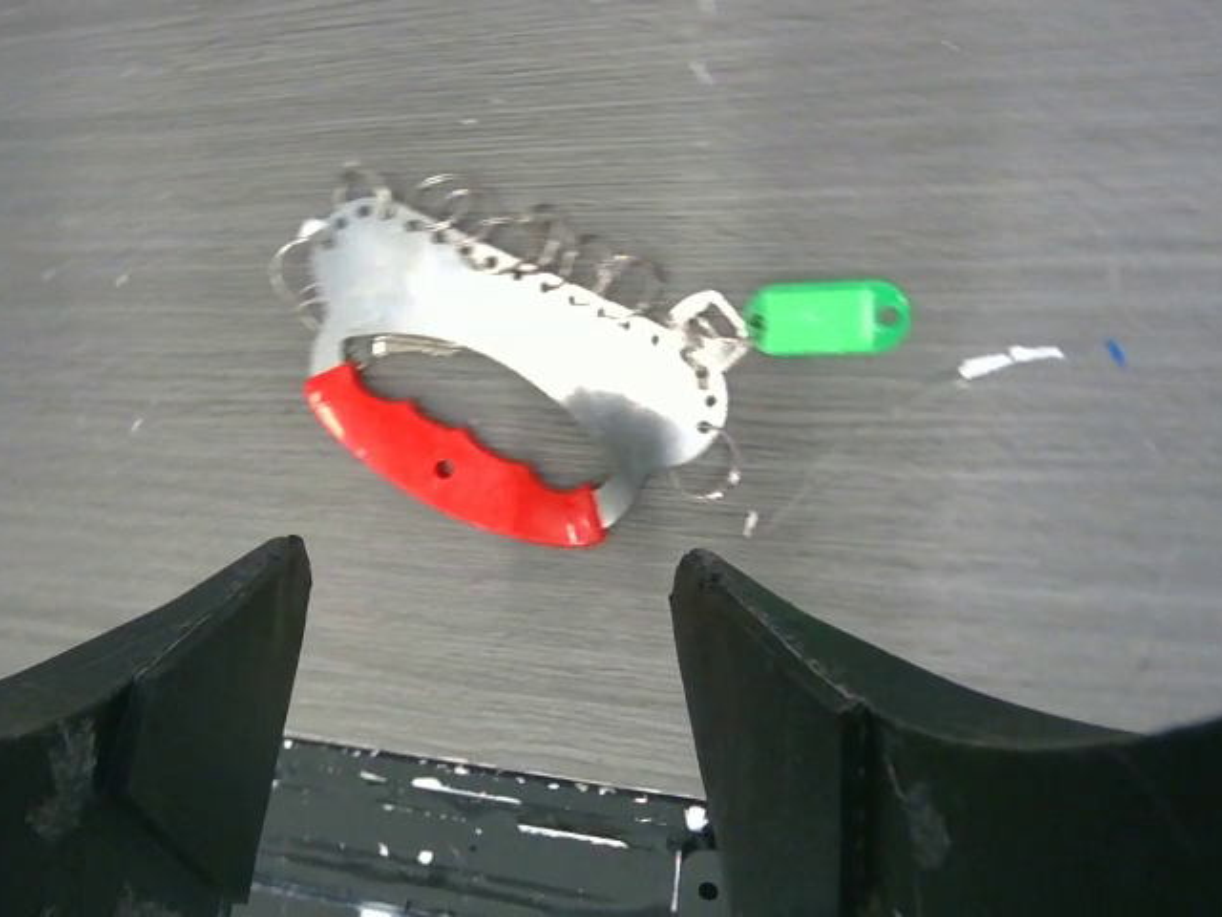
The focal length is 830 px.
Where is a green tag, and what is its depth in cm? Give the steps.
Pixel: (837, 316)
Edge pixels: (747, 322), (909, 314)
Span in the image = √((909 - 747)² + (322 - 314)²) = 162 px
Actual span ≈ 4.8 cm
Distance from the camera = focal length × actual span / span in the image = 830 × 4.8 / 162 = 24.6 cm
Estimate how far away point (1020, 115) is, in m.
0.240
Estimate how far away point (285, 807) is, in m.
0.320
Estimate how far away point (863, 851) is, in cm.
7.2
